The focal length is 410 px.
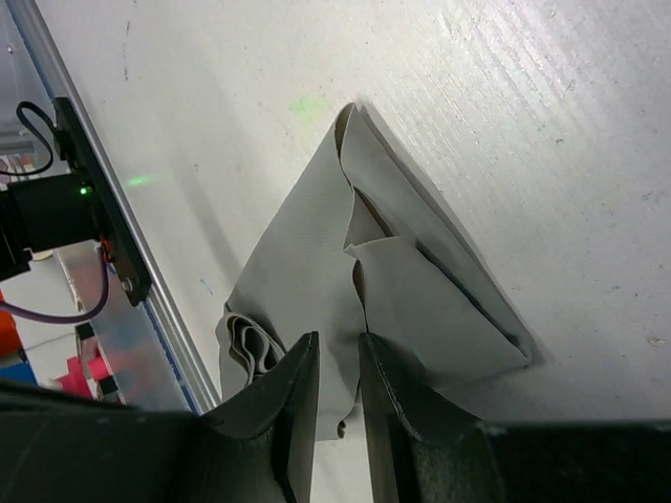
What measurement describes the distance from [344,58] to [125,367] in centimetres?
62.9

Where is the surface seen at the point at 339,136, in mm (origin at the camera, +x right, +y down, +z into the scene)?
(-1, -38, 128)

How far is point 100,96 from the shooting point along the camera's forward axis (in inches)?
12.32

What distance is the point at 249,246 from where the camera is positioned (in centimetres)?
20.2

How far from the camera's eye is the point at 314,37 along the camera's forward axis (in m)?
0.126

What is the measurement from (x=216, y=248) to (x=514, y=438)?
0.217 meters

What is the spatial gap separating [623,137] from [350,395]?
13.2 centimetres

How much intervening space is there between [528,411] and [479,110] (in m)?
0.079

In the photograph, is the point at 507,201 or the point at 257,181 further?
the point at 257,181

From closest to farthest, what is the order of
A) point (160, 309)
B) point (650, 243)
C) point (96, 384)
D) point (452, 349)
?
point (650, 243)
point (452, 349)
point (160, 309)
point (96, 384)

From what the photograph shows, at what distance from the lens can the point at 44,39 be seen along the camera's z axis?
1.237ft

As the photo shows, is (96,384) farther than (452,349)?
Yes

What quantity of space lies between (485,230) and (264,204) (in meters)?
0.104

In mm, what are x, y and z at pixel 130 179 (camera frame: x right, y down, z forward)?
(-168, -62, 321)

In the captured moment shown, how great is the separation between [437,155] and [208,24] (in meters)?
0.122

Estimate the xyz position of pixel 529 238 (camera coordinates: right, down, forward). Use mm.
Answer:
(43, -5, 95)

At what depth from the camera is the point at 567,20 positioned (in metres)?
0.076

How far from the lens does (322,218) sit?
0.147 meters

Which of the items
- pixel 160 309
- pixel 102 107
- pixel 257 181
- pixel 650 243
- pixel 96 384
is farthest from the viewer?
pixel 96 384

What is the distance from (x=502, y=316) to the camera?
10.5 cm

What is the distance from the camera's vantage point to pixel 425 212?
0.112 meters

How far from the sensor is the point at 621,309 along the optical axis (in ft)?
0.279

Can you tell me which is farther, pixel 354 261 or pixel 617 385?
pixel 354 261
